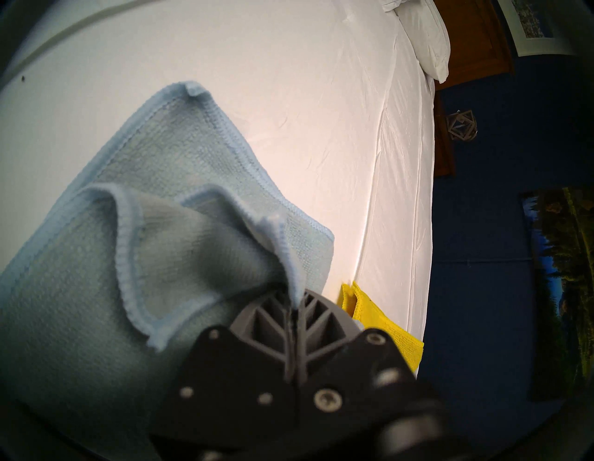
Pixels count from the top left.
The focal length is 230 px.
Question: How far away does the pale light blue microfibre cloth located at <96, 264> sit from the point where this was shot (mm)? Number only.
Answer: 67

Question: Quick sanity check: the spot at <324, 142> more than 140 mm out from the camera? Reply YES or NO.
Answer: YES.

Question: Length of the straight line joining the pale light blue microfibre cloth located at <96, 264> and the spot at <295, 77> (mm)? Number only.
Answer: 198

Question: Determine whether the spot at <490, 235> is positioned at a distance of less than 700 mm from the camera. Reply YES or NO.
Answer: NO.

